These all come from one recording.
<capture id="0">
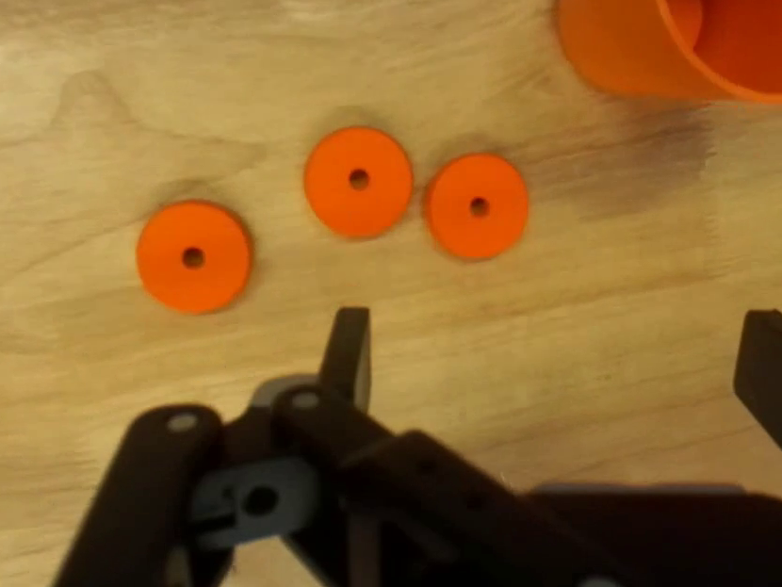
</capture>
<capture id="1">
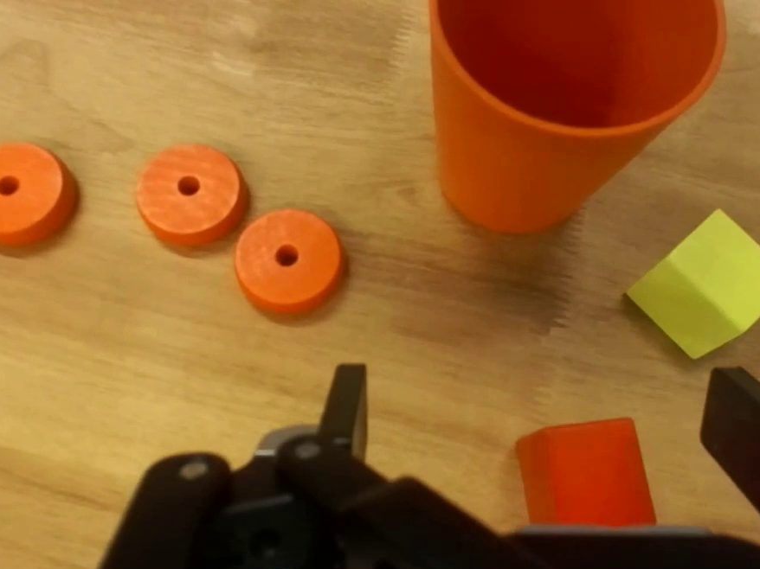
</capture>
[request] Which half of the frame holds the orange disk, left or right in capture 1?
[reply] left
